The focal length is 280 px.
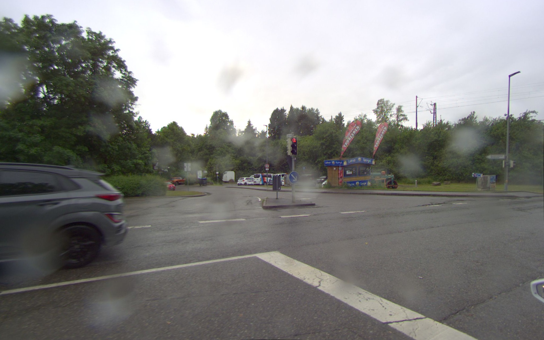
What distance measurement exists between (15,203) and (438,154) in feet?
164

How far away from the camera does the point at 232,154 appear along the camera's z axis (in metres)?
75.1

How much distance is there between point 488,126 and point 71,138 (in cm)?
5641

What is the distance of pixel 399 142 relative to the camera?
50857 mm

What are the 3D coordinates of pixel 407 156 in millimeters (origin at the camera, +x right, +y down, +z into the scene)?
(21621, -2361, 45334)

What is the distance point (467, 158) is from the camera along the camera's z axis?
4065cm

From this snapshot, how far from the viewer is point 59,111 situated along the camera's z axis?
21191 millimetres

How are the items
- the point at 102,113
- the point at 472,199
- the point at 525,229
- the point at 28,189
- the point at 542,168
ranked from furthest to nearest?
the point at 542,168 → the point at 102,113 → the point at 472,199 → the point at 525,229 → the point at 28,189

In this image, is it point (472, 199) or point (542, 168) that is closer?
point (472, 199)

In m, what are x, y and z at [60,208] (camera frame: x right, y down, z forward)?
(-3.16, 0.51, 4.12)

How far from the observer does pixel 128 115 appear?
22639mm

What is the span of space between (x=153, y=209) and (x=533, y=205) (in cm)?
1753

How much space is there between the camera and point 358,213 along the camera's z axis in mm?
10002

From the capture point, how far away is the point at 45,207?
403 cm

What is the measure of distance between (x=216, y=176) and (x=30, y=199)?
56246 millimetres

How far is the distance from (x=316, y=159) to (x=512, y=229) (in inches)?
2117

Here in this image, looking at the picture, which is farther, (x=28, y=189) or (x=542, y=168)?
(x=542, y=168)

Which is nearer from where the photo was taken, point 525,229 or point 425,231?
point 425,231

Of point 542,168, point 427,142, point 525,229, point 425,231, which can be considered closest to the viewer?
point 425,231

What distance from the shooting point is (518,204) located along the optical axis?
46.1ft

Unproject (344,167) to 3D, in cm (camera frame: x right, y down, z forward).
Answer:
(659, -37, 2615)

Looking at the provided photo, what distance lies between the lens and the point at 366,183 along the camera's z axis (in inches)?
998

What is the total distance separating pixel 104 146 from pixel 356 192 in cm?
1903
